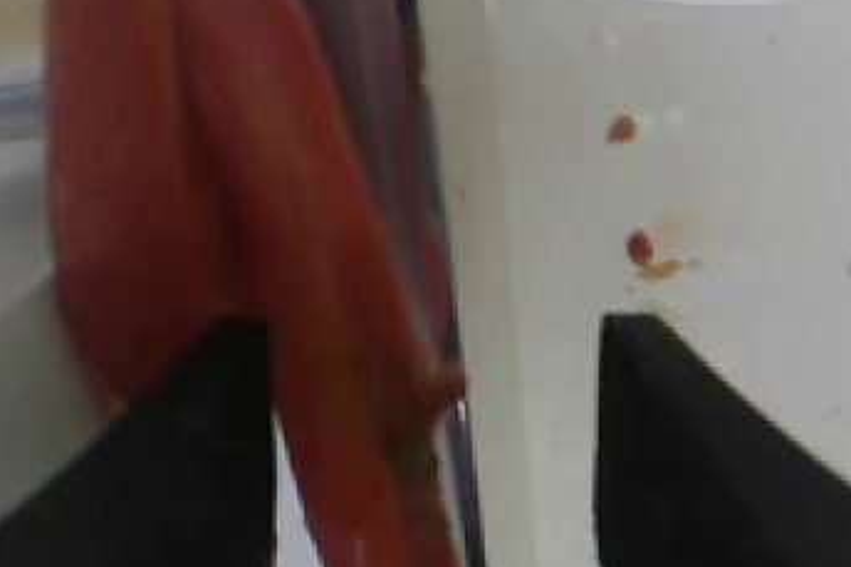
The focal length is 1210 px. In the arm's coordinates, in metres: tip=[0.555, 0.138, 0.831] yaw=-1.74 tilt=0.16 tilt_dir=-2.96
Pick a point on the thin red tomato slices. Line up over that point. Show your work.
Thin red tomato slices: at (332, 308)
Where the gripper would land: (438, 405)
Error right in the picture ≈ -0.010 m
Error up in the picture ≈ 0.015 m
Picture right, in the arm's axes = (cos(yaw), sin(yaw)) = (cos(-1.74), sin(-1.74)) = (-0.168, -0.986)
Picture up, in the arm's axes = (-sin(yaw), cos(yaw)) = (0.986, -0.168)
Move = error right * picture right + error up * picture up = -0.010 * (-0.168, -0.986) + 0.015 * (0.986, -0.168) = (0.016, 0.007) m
Target = tip + move = (0.555, 0.138) + (0.016, 0.007) = (0.571, 0.145) m
Length of the move = sqrt(0.016^2 + 0.007^2) = 0.017 m
Lined up before the move (within 0.02 m)? 0.017 < 0.02, so yes
